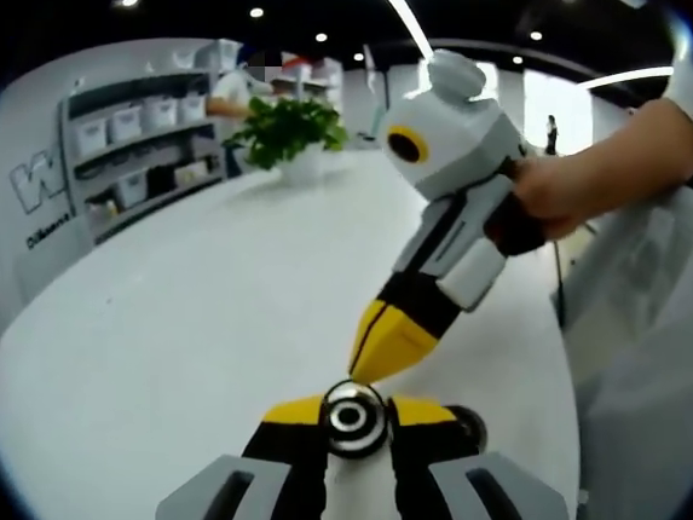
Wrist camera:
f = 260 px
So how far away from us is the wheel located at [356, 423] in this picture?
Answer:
10.5cm
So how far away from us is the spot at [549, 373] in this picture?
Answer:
14.3cm
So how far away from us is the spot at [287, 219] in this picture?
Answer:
49.1cm
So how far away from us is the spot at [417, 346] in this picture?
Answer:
11.5cm
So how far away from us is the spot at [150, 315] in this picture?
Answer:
24.9cm
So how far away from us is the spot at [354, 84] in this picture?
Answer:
416.3cm
